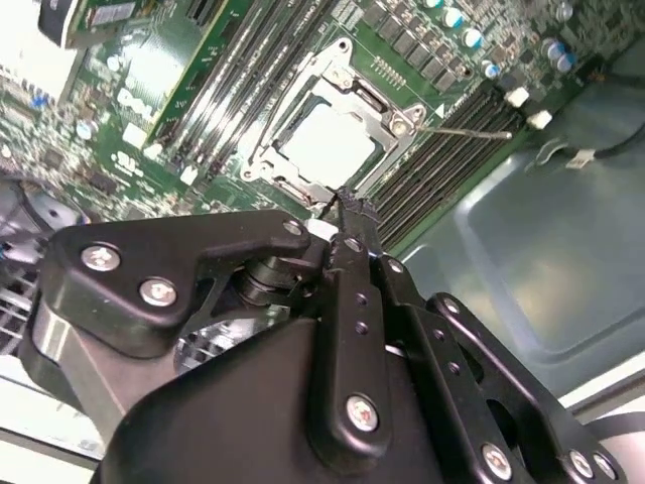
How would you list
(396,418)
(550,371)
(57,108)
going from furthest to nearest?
(57,108), (550,371), (396,418)

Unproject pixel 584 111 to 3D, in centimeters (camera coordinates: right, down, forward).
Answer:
(14.2, -7.0, 21.4)

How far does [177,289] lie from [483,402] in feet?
0.204

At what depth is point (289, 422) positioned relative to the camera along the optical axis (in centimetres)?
6.3

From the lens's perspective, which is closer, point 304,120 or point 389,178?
point 304,120

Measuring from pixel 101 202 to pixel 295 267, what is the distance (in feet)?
0.697

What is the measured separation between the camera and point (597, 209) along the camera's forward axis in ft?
0.593

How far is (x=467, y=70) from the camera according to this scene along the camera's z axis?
0.215m

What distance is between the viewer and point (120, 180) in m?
0.256

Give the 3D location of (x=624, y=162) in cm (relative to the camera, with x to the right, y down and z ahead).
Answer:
(13.9, -3.5, 18.1)

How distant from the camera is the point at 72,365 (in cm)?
6.8

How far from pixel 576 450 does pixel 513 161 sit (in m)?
0.197

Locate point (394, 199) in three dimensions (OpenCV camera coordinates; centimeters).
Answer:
(4.8, -2.7, 25.9)

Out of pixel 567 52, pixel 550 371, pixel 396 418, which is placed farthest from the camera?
pixel 567 52

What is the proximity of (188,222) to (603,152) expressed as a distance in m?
0.197

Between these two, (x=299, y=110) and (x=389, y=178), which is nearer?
(x=299, y=110)

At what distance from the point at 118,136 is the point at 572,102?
0.266 metres

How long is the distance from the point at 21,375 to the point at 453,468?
27.8 cm

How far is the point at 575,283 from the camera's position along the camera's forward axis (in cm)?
16.9

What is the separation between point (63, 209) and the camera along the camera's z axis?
0.922 feet

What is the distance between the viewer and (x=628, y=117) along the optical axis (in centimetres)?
18.8

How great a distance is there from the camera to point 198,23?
0.198 m
